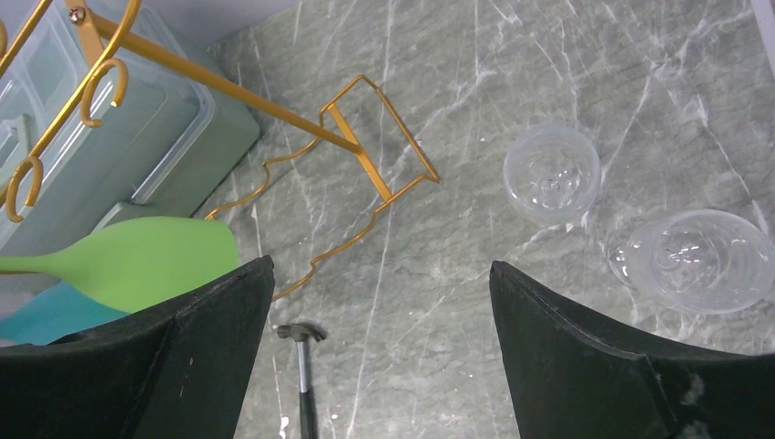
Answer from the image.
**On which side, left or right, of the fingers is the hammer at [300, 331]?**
left

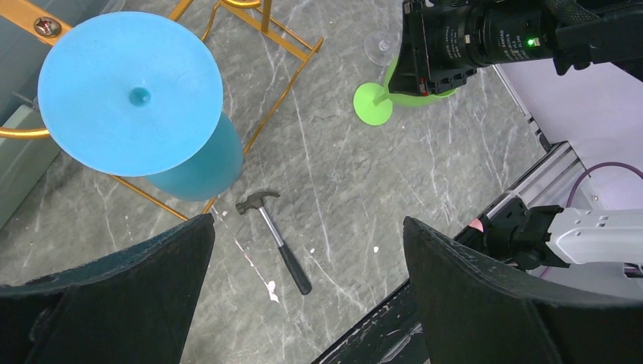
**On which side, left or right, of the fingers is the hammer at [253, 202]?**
left

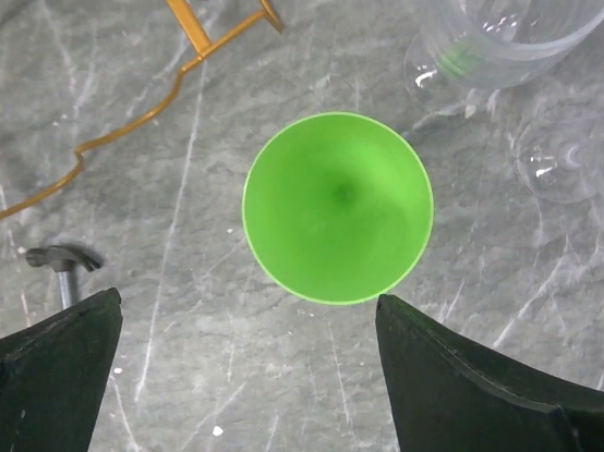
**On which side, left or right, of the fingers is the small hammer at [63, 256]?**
left

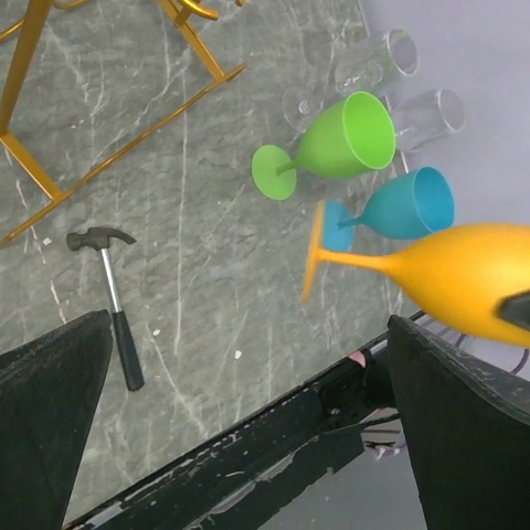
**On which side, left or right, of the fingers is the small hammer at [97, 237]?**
left

